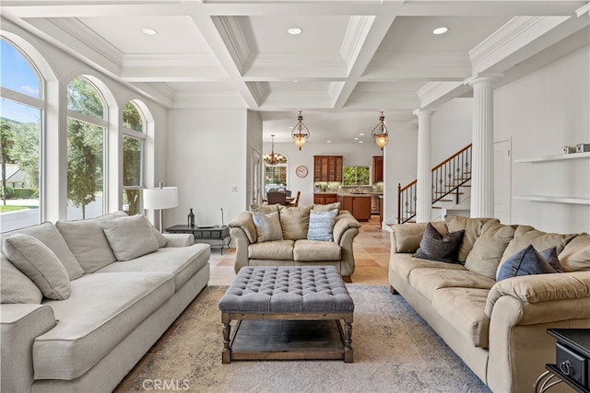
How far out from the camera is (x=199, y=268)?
3557 millimetres

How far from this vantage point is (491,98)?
4.25 m

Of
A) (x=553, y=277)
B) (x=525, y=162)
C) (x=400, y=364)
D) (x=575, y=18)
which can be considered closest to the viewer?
(x=553, y=277)

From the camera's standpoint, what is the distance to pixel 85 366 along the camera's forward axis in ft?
5.49

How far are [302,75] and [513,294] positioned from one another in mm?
3482

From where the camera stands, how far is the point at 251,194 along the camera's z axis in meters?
6.72

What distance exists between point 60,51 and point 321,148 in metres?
10.2

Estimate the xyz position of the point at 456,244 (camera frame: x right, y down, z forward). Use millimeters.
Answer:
(1624, 481, 3291)

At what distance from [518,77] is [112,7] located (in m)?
5.61

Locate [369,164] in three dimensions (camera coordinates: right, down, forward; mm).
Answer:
(2962, -1288, 13086)

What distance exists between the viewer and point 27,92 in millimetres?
3229

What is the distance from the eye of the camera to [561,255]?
226cm

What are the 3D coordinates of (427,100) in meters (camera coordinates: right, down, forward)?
(2.33, -1.69, 5.77)

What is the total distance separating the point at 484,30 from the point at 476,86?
0.94 m

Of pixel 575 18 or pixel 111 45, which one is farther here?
pixel 111 45

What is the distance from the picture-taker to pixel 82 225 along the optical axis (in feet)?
10.0

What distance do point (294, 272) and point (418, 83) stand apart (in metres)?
4.17

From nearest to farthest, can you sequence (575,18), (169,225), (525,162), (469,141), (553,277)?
(553,277) < (575,18) < (525,162) < (169,225) < (469,141)

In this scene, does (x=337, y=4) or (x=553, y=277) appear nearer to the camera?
(x=553, y=277)

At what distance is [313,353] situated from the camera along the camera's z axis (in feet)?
7.45

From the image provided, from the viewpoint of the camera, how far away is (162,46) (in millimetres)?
4016

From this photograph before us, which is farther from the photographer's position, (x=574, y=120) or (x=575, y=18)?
(x=574, y=120)

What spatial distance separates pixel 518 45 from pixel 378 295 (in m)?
3.03
